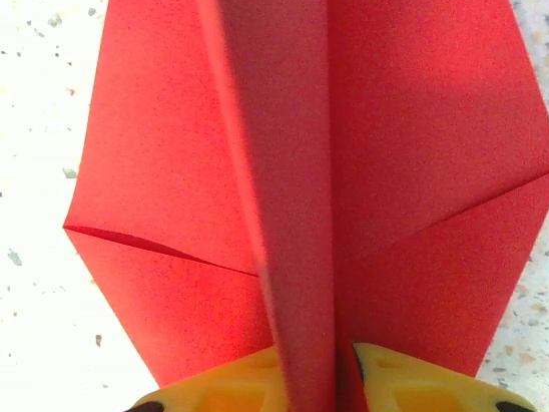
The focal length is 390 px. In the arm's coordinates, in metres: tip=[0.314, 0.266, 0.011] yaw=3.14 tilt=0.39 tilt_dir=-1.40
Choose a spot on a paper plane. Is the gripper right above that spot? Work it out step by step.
Paper plane: pixel (421, 152)
Spot straight below the gripper: (327, 362)
Gap right in the image ~ 0.021 m
Gap up in the image ~ 0.049 m
Image right, in the arm's axes = (cos(yaw), sin(yaw)) = (cos(3.14), sin(3.14)) = (-1.000, 0.002)
Image up, in the arm's axes = (-sin(yaw), cos(yaw)) = (-0.002, -1.000)
Move = gap right * image right + gap up * image up = 0.021 * (-1.000, 0.002) + 0.049 * (-0.002, -1.000) = (-0.021, -0.049) m
Goal = tip + move = (0.314, 0.266) + (-0.021, -0.049) = (0.293, 0.217) m
Length of the move = sqrt((-0.021)**2 + (-0.049)**2) = 0.053 m
Lined up (within 0.02 m)? 0.053 >= 0.02, so no
